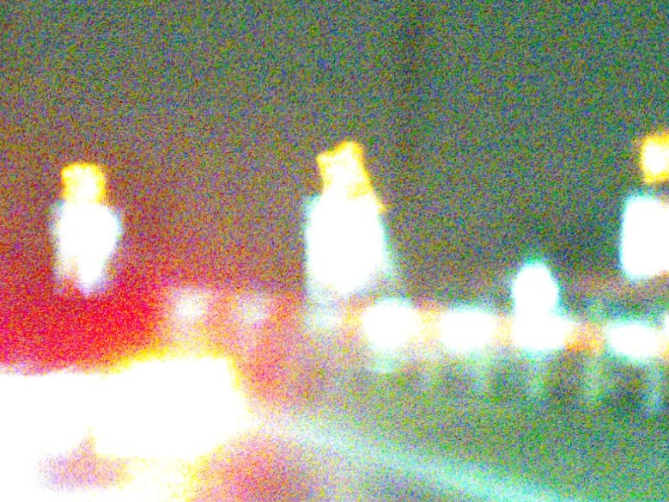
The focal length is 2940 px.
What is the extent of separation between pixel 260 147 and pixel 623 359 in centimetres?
852

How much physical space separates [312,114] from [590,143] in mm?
7844

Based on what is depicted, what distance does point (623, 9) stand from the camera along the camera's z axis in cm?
2502

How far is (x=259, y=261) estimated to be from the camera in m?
32.5

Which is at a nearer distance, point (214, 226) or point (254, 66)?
point (254, 66)

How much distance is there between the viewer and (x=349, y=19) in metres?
32.5

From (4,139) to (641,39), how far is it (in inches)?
912

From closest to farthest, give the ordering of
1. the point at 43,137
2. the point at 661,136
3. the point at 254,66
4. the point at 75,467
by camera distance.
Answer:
the point at 75,467, the point at 661,136, the point at 254,66, the point at 43,137

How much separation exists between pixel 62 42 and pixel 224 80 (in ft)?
24.0

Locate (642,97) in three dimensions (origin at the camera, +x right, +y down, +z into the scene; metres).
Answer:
(2.62, -1.29, 24.94)

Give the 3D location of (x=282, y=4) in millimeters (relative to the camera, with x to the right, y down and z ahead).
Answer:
(-581, -2697, 32555)

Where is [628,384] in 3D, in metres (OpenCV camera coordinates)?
(2.50, 1.13, 25.00)

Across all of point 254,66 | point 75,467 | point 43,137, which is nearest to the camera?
point 75,467

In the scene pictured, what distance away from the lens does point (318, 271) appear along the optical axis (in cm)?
3251

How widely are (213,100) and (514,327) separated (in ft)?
42.9

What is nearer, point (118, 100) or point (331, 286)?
point (331, 286)

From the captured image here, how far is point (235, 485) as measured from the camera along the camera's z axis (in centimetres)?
1184

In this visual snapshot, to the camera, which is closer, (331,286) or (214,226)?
(331,286)

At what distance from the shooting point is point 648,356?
81.9 ft

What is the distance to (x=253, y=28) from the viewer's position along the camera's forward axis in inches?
1284

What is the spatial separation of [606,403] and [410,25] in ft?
27.4

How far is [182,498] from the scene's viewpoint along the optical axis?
38.7ft

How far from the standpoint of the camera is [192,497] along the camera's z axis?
11.8 meters
